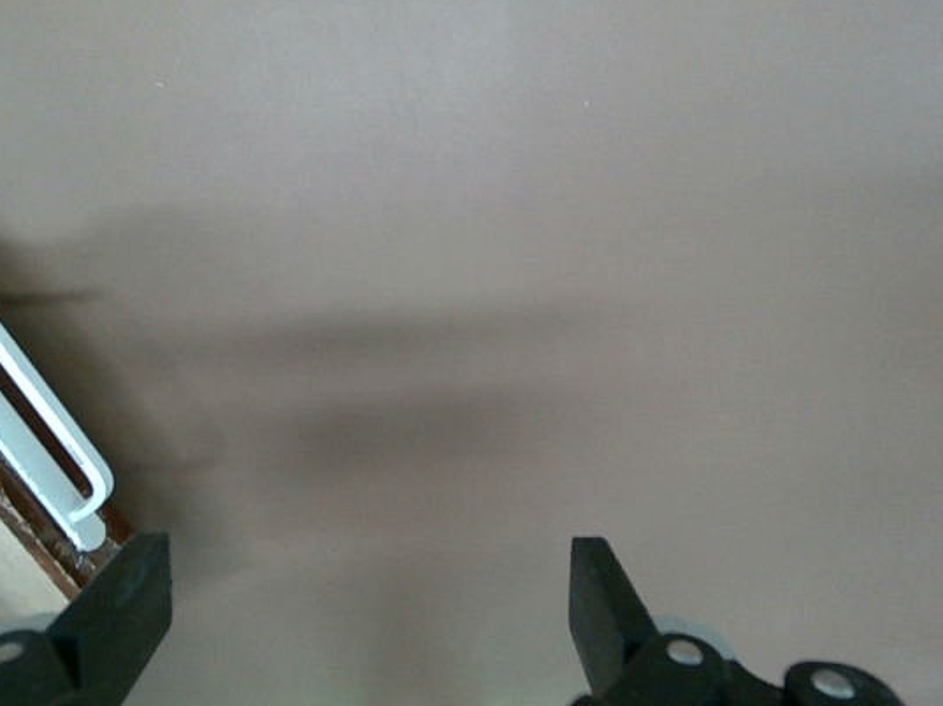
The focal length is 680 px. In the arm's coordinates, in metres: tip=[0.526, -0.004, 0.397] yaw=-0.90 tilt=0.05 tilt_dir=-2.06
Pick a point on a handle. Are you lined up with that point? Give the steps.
Handle: pixel (0, 390)
Going straight down, the gripper lands at: (387, 252)
Error right in the image ≈ -0.246 m
Error up in the image ≈ -0.064 m
Image right, in the arm's axes = (cos(yaw), sin(yaw)) = (cos(-0.90), sin(-0.90)) = (0.622, -0.783)
Image up, in the arm's axes = (-sin(yaw), cos(yaw)) = (0.783, 0.622)
Move = error right × image right + error up × image up = -0.246 × (0.622, -0.783) + (-0.064) × (0.783, 0.622) = (-0.203, 0.153) m
Target = tip + move = (0.526, -0.004) + (-0.203, 0.153) = (0.323, 0.149) m
Distance to move = √((-0.203)² + 0.153²) = 0.254 m
Lined up (within 0.02 m)? 0.254 ≥ 0.02, so no
